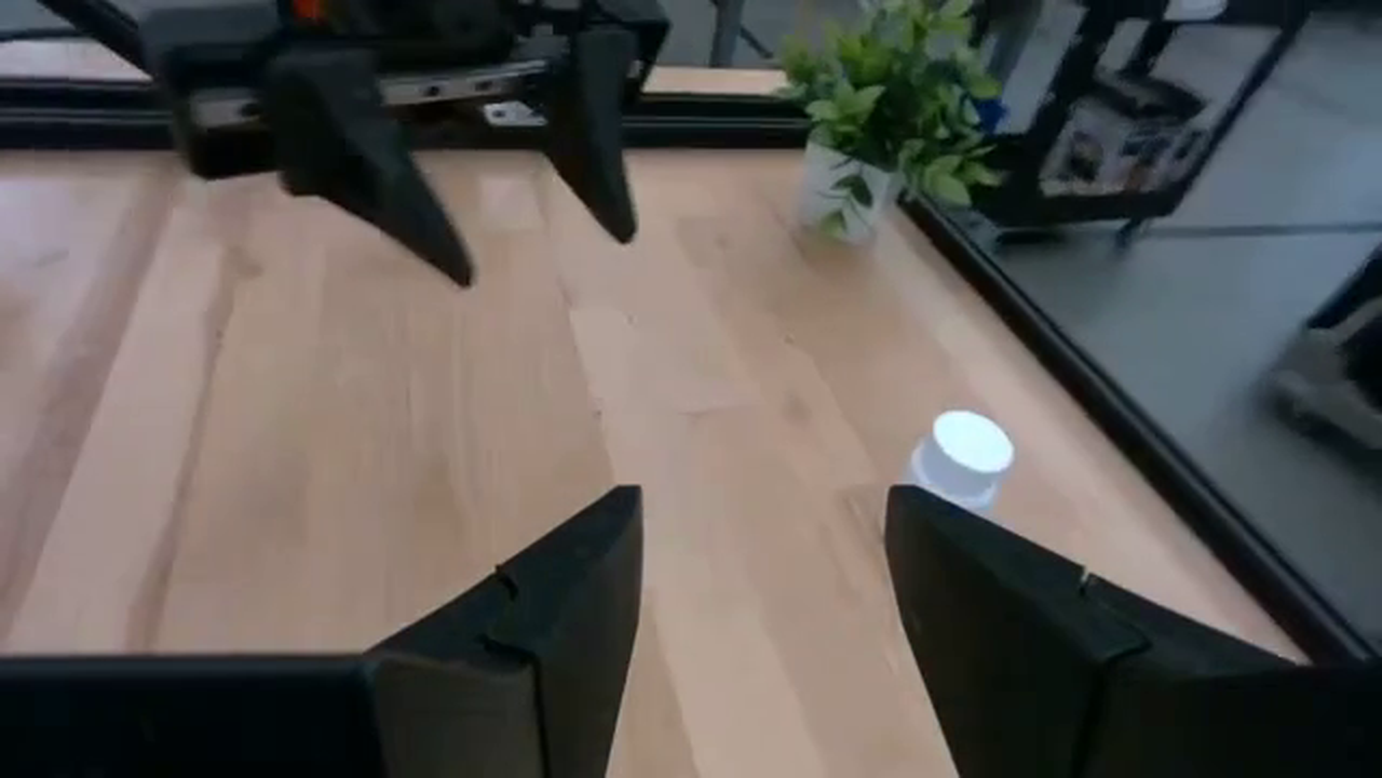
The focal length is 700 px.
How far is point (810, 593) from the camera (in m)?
0.313
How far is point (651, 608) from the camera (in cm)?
29.7
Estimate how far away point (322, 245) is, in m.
0.441
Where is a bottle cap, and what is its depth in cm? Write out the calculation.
Position in the image: (962, 461)
Edge pixels: (932, 439), (1001, 478)
Size in pixels = sqrt((1001 - 932)^2 + (478 - 439)^2) = 79 px
Real size ≈ 3.2 cm
Depth = focal length * real size / size in pixels = 700 * 3.2 / 79 = 28.4 cm
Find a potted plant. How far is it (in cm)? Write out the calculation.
Position in the image: (895, 94)
Edge pixels: (813, 129), (991, 104)
Size in pixels = sqrt((991 - 813)^2 + (129 - 104)^2) = 180 px
Real size ≈ 11.9 cm
Depth = focal length * real size / size in pixels = 700 * 11.9 / 180 = 46.3 cm
